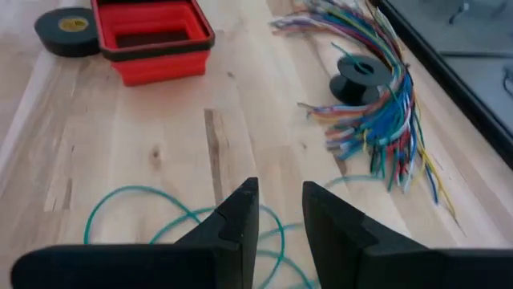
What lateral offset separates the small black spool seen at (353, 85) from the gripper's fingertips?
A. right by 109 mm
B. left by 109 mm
A. right by 109 mm
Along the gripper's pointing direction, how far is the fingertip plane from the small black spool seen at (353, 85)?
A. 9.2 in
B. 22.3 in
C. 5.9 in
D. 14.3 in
A. 9.2 in
